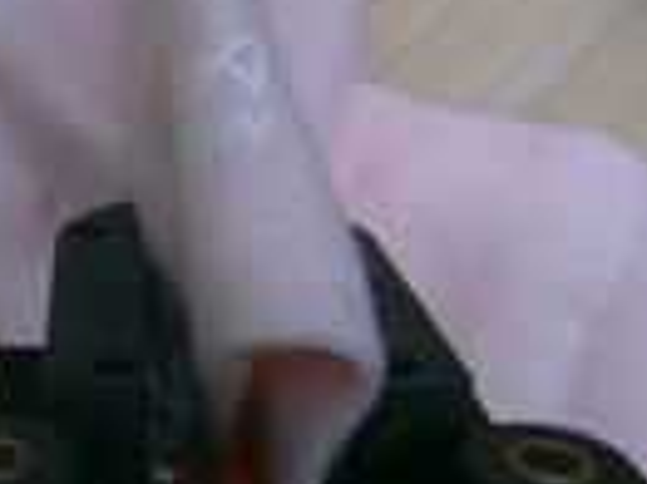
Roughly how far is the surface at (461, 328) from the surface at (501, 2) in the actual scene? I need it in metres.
0.056 m
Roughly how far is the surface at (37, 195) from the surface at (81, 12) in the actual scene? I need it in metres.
0.020 m
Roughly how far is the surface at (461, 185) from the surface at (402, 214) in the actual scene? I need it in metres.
0.016 m
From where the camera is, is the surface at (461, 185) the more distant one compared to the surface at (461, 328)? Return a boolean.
True
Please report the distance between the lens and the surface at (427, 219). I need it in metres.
0.128 m
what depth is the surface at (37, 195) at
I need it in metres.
0.108 m
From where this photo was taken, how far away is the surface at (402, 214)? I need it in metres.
0.124 m
